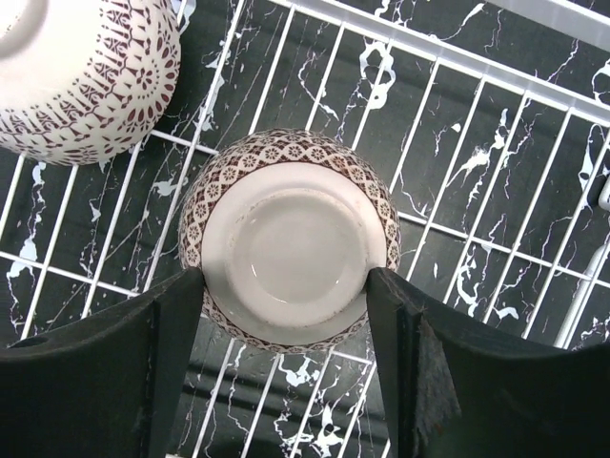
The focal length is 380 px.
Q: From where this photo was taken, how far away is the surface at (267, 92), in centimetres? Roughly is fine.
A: 23 cm.
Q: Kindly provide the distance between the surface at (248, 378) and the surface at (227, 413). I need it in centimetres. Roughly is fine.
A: 3 cm.
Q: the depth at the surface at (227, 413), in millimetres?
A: 253 mm.
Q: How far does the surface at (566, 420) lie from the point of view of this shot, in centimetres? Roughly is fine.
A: 5 cm.
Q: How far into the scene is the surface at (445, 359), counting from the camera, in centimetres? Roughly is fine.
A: 7 cm.
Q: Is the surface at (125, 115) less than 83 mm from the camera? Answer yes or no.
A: No.
